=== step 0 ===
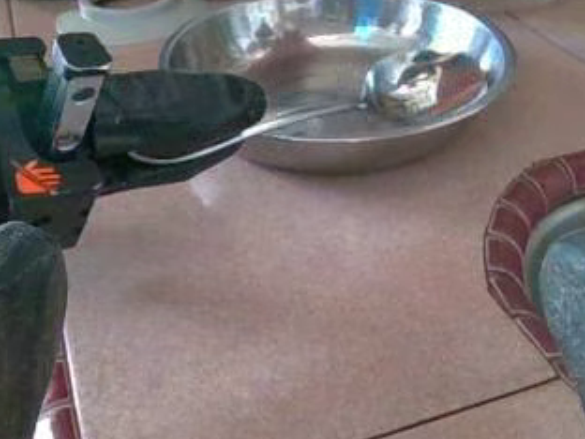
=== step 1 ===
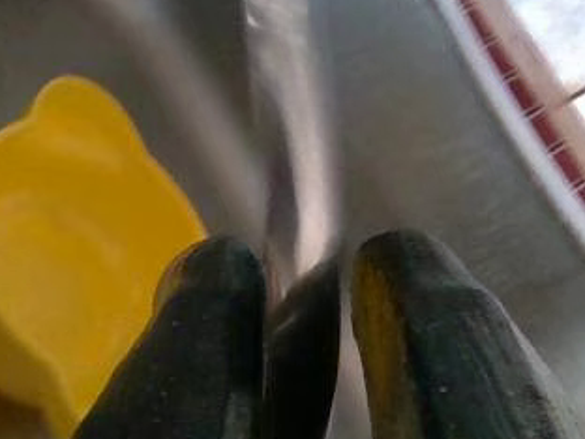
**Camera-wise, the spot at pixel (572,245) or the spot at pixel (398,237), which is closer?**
The spot at pixel (398,237).

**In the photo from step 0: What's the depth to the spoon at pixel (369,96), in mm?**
367 millimeters.

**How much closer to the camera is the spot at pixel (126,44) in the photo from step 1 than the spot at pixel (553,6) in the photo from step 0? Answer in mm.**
74 millimeters.

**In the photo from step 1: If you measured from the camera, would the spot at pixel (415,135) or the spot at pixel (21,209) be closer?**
The spot at pixel (21,209).

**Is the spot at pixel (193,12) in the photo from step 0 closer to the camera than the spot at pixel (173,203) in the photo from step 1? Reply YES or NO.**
NO.

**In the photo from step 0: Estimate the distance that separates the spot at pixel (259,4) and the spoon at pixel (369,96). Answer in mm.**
84 millimeters.

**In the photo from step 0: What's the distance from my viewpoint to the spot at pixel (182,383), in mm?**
235 millimeters.

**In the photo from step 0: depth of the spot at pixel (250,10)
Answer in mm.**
395 millimeters.

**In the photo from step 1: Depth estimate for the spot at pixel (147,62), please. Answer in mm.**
379 millimeters.

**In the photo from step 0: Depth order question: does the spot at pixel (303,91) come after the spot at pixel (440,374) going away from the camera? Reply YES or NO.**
YES.

